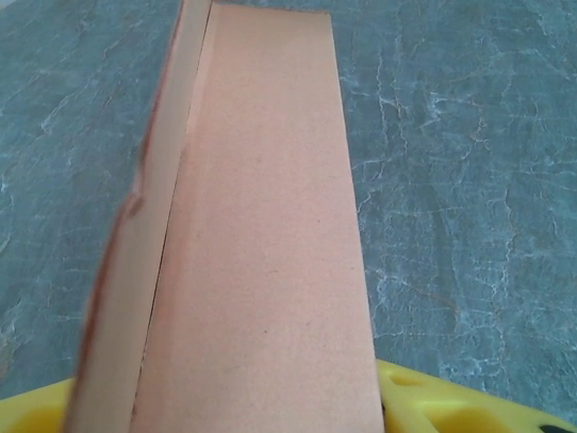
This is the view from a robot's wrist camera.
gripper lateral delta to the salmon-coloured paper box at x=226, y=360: 0.5 cm to the left.
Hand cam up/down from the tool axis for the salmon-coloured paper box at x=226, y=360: Up.
